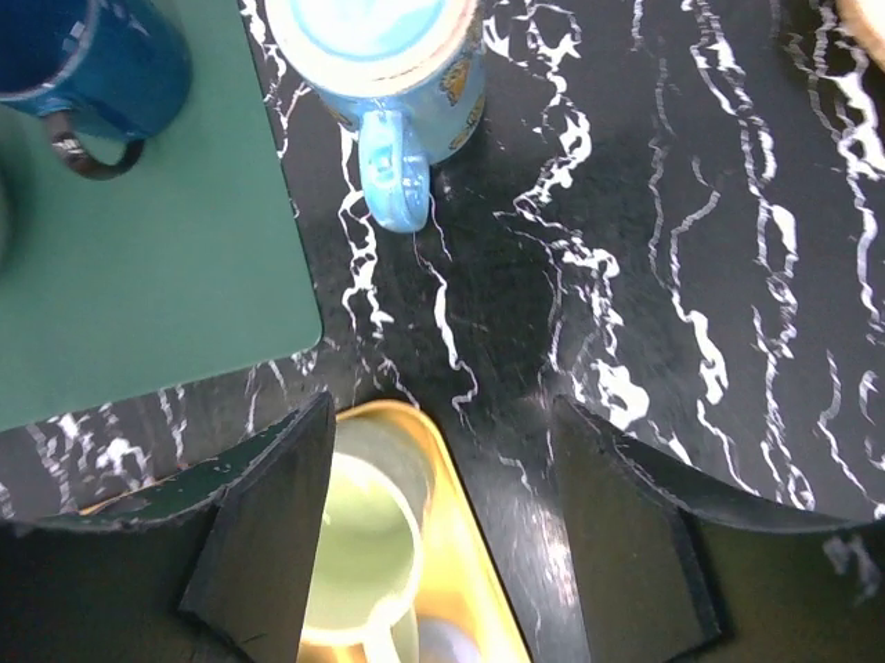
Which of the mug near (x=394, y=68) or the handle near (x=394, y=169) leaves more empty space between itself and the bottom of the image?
The mug.
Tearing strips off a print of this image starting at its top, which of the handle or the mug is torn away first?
The mug.
